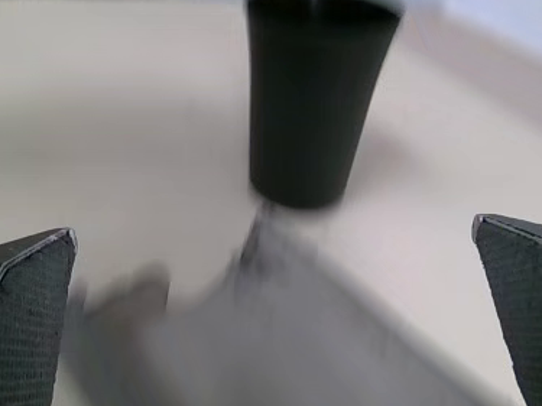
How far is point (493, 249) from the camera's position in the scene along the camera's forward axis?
9.9cm

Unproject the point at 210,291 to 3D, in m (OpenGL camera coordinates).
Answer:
(-0.029, -0.042, -0.270)

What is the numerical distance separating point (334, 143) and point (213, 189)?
81mm

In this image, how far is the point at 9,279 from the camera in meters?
0.07

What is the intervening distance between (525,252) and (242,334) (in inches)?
6.97

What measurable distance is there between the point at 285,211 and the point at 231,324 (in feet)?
0.35

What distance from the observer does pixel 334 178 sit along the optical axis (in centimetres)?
34.1

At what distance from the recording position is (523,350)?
9.0 cm

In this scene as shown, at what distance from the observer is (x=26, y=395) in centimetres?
7.4

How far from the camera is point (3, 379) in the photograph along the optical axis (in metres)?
0.07

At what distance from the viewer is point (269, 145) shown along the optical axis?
0.32m

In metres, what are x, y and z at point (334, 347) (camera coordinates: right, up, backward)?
(0.028, -0.064, -0.254)

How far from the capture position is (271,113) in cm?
31.2

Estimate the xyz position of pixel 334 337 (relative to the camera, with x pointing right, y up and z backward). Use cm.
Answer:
(2.8, -6.0, -25.8)

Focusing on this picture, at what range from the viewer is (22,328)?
0.07m
